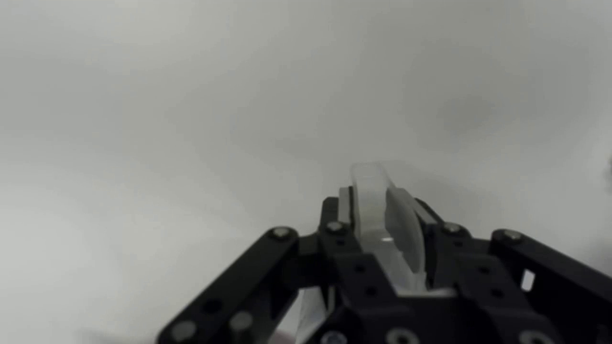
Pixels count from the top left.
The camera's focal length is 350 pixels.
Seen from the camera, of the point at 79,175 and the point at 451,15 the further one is the point at 79,175.
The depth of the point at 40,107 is 21.0 cm.
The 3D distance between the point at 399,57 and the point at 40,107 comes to 21.4 cm.
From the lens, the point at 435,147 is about 21.8 cm away.
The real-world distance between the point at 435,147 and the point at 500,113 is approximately 4.2 cm.
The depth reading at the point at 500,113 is 21.1 cm.
